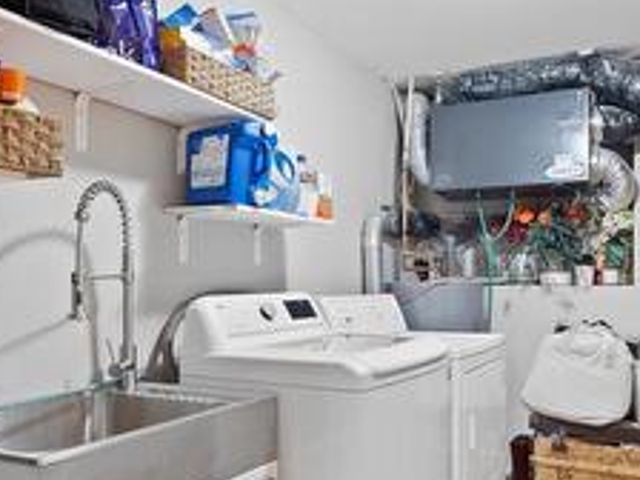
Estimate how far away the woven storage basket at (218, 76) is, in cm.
190.9
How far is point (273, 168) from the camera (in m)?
2.176
